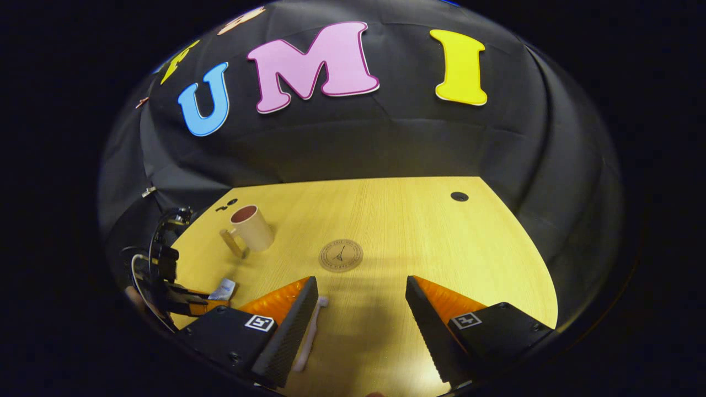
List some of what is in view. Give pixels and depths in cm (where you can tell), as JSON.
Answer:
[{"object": "toothbrush", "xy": [310, 333]}, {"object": "cup", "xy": [252, 227], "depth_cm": 33.8}, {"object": "coaster", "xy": [341, 255], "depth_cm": 33.8}]

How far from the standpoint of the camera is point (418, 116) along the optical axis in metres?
0.416

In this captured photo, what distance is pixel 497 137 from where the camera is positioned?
398 millimetres

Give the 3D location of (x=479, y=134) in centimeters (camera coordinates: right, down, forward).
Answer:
(39.4, -24.6, 41.5)

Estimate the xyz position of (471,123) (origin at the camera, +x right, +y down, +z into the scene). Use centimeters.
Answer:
(35.4, -27.4, 39.7)

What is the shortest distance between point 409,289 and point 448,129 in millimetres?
504

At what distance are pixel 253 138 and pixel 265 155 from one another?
0.282ft

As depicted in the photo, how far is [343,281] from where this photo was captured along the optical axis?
284mm

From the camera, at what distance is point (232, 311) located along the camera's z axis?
65mm

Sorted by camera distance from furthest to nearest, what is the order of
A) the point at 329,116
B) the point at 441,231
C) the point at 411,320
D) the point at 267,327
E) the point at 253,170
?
1. the point at 253,170
2. the point at 329,116
3. the point at 441,231
4. the point at 411,320
5. the point at 267,327

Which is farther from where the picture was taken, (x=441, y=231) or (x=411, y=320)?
(x=441, y=231)

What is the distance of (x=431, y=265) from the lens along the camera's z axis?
28.4cm

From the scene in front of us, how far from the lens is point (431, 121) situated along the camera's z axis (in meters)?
0.420

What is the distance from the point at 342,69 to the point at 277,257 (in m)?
0.541

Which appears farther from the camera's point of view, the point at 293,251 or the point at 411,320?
the point at 293,251

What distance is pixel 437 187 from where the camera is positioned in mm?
511

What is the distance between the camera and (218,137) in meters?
0.466

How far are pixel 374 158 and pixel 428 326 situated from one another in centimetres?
52.5
